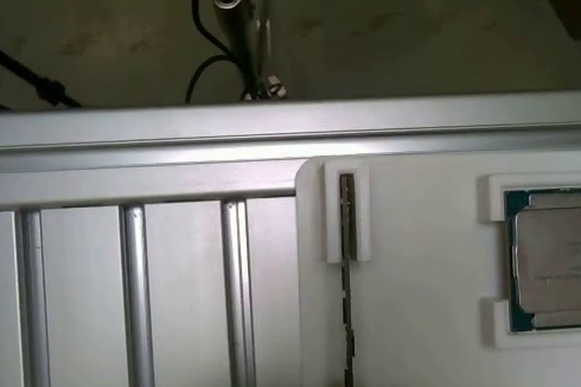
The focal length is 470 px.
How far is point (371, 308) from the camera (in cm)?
17.9
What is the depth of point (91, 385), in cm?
18.0
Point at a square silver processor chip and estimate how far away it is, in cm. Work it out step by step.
Location: (572, 261)
Endpoints: (568, 208), (571, 310)
Apparent span = √((571 − 568)² + (310 − 208)²) = 102 px
Physical span ≈ 3.8 cm
Distance = focal length × physical span / apparent span = 470 × 3.8 / 102 = 17.5 cm
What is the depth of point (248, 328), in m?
0.185
